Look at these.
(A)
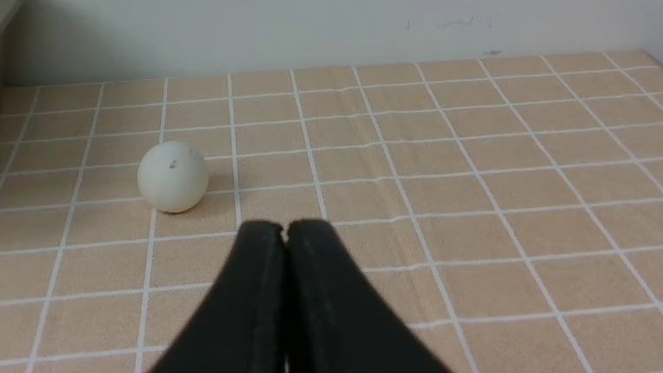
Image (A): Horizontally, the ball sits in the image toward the left.
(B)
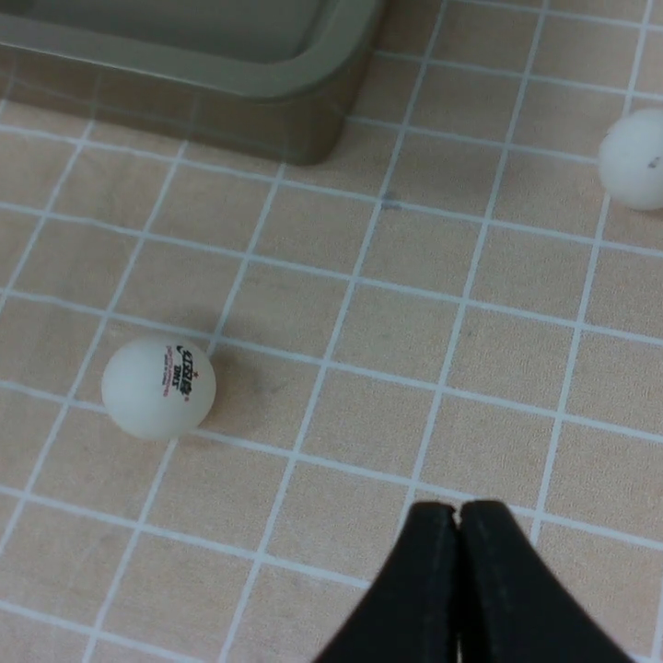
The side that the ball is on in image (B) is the left.
